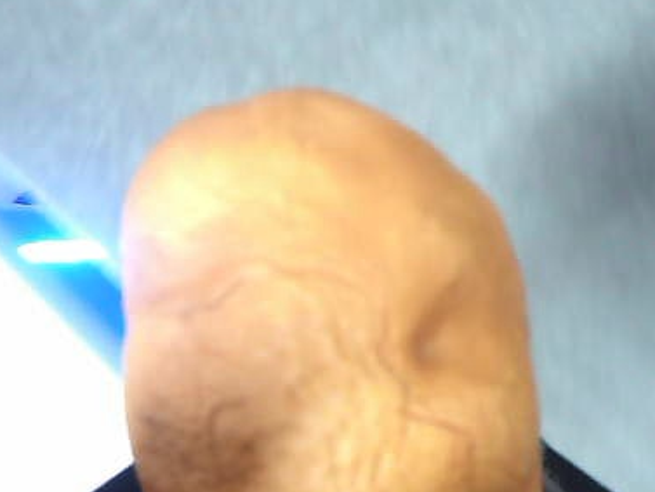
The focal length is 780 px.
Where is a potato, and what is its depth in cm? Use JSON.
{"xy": [332, 438], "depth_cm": 8.2}
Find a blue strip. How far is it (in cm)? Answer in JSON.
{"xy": [6, 179], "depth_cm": 26.2}
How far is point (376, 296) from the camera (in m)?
0.084
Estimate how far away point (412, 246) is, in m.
0.086
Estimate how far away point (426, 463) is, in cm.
8.3
